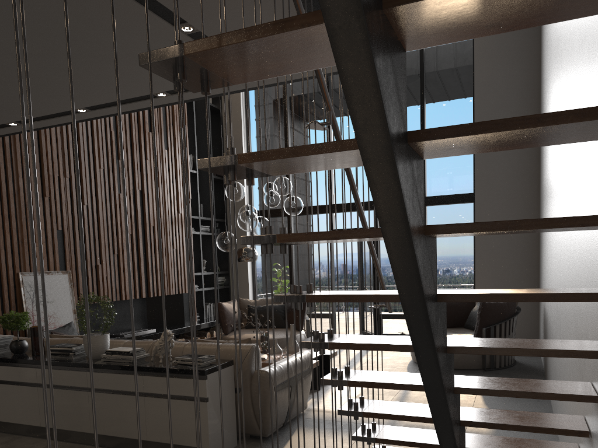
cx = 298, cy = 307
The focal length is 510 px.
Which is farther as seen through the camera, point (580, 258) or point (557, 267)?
point (557, 267)

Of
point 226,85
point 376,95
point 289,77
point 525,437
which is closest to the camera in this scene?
point 376,95

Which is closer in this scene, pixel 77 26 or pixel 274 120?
pixel 77 26

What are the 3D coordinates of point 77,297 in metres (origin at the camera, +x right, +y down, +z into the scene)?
(-2.85, -0.13, 6.59)

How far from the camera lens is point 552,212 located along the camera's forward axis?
4.93 m

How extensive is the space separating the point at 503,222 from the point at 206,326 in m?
7.89

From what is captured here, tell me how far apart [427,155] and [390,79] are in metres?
0.38

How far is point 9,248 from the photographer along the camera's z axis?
5670mm

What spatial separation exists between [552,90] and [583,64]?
2801 millimetres

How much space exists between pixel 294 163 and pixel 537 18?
0.69m

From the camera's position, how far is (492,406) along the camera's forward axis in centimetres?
496

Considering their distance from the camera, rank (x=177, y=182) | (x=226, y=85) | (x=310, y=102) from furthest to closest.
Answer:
(x=310, y=102) > (x=177, y=182) > (x=226, y=85)

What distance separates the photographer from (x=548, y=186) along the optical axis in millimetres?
5524

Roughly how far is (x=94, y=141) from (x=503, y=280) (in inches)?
255

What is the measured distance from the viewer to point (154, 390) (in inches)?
154

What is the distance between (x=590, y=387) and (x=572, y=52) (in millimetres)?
2164

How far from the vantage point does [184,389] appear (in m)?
3.79

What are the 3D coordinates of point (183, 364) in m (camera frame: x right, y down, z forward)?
(-0.89, 0.44, 3.94)

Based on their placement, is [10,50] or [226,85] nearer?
[226,85]

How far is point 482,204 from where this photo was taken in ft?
27.4

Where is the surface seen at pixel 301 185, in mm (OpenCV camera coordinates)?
(51, -2350, 9840)

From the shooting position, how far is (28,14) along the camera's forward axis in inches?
93.5

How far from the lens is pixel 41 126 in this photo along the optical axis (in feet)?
13.8
